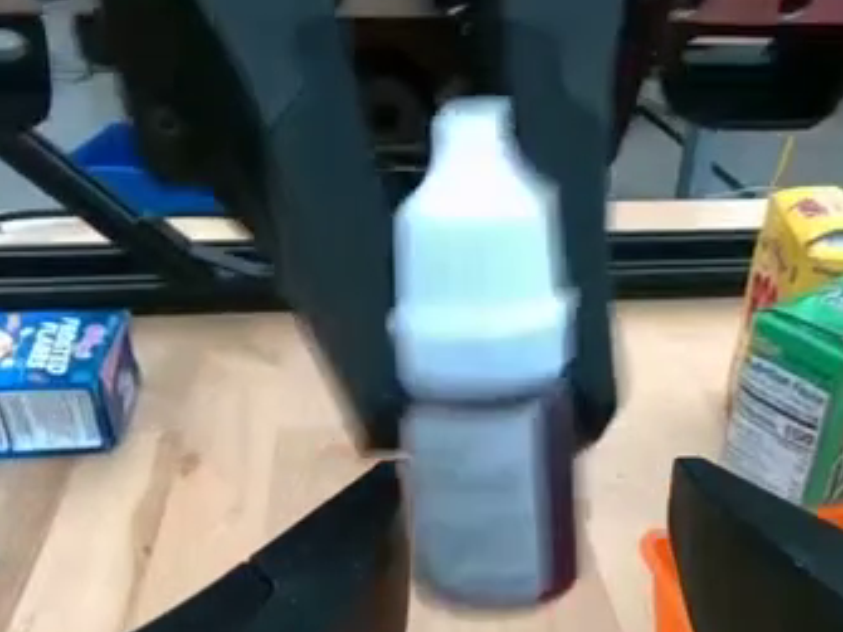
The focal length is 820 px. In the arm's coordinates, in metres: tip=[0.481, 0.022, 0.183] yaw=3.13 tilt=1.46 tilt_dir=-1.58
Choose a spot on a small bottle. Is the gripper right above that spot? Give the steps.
Small bottle: at (481, 373)
Where the gripper would land: (537, 489)
Error right in the image ≈ -0.009 m
Error up in the image ≈ -0.021 m (measured in the arm's xy plane; from this camera angle, the point appears above the landing spot)
Image right, in the arm's axes = (cos(yaw), sin(yaw)) = (cos(3.13), sin(3.13)) = (-1.000, 0.012)
Image up, in the arm's axes = (-sin(yaw), cos(yaw)) = (-0.012, -1.000)
Move = error right · image right + error up · image up = -0.009 · (-1.000, 0.012) + (-0.021) · (-0.012, -1.000) = (0.009, 0.021) m
New position = tip + move = (0.481, 0.022) + (0.009, 0.021) = (0.490, 0.043) m
Length of the move = √(0.009² + 0.021²) = 0.023 m
Lined up (within 0.02 m)? 0.023 ≥ 0.02, so no
